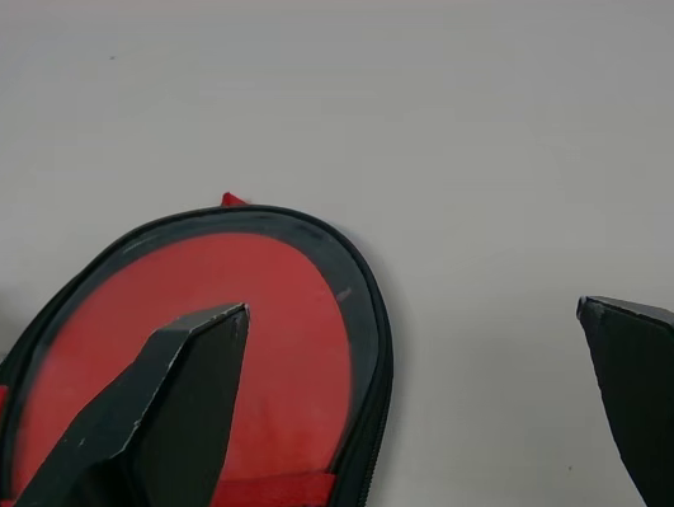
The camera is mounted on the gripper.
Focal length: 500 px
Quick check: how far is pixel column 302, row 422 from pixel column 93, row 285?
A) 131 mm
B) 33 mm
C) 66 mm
A

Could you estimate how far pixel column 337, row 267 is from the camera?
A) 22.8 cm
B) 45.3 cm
A

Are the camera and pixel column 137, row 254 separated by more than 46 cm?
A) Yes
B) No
B

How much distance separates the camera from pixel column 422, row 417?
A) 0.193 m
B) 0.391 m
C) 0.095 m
A

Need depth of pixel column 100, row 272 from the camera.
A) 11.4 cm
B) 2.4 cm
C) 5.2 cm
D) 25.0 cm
D

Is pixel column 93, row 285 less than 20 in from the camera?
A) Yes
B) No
A

